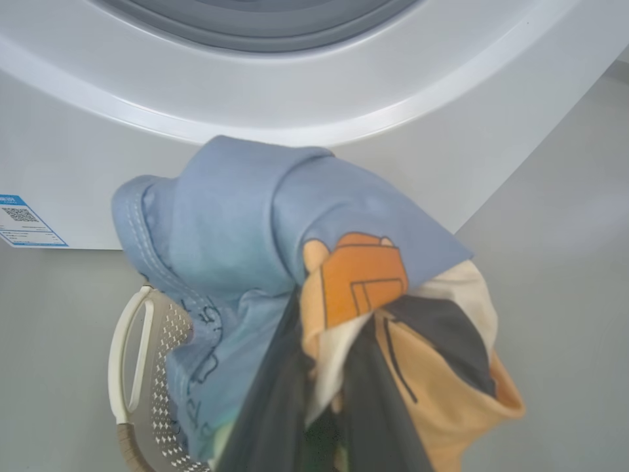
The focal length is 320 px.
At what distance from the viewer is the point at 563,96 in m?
0.24

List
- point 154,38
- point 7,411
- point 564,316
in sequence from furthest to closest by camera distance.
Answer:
1. point 564,316
2. point 7,411
3. point 154,38

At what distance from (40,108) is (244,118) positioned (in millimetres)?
143

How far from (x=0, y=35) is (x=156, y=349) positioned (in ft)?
0.83

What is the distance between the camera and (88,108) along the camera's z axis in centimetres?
23.2

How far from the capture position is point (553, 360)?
1.469 feet

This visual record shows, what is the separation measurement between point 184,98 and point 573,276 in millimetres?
652

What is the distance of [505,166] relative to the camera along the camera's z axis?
1.036 feet

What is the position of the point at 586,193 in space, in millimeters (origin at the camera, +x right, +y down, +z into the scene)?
(606, -95, 665)

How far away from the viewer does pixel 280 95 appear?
250mm

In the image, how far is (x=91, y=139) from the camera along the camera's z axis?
25.3 cm

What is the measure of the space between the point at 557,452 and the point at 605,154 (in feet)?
2.49

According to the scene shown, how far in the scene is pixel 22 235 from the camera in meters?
0.36

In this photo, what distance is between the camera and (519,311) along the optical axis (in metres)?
0.48

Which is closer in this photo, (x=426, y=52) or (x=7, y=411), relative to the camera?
(x=426, y=52)

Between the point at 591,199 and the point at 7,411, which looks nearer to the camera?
the point at 7,411

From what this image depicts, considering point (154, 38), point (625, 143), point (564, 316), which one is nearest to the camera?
point (154, 38)

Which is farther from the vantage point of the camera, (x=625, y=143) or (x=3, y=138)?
(x=625, y=143)

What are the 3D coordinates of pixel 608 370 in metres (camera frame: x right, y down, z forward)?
(0.446, 0.205, 0.451)

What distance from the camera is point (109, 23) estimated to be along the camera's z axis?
0.651 ft

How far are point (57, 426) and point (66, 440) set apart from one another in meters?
0.02

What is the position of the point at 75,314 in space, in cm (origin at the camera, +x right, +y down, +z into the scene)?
(-28.5, 9.4, 38.8)

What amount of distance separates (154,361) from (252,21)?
27.8 cm
